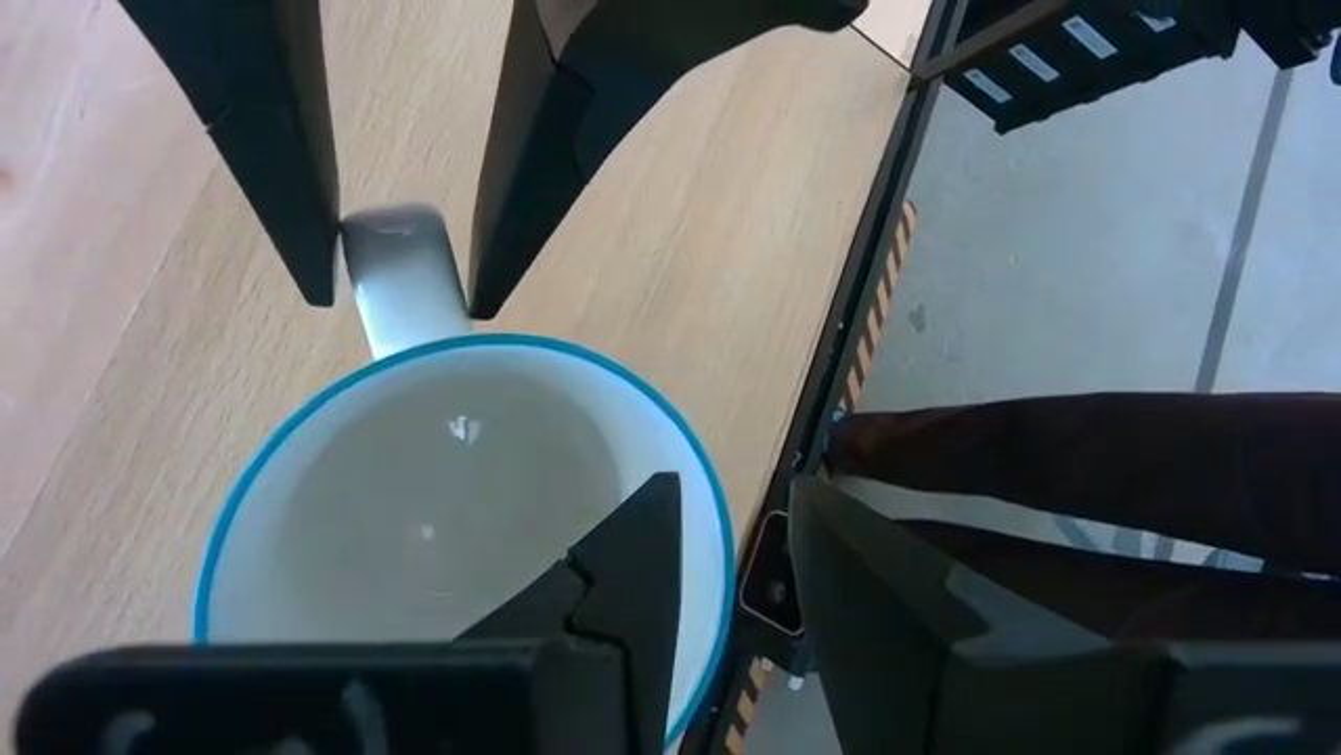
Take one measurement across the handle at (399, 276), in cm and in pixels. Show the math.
Actual span ≈ 1.7 cm
Opposite edges: (354, 289), (453, 262)
Span in the image = √((453 - 354)² + (289 - 262)²) = 103 px
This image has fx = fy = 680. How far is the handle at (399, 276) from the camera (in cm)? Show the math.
Depth = focal length · actual span / span in the image = 680 · 1.7 / 103 = 11.2 cm
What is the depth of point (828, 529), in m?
0.084
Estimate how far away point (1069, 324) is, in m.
1.495
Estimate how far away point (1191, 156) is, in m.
1.662
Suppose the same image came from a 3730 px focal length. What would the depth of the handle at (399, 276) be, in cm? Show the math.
Depth = focal length · actual span / span in the image = 3730 · 1.7 / 103 = 61.6 cm
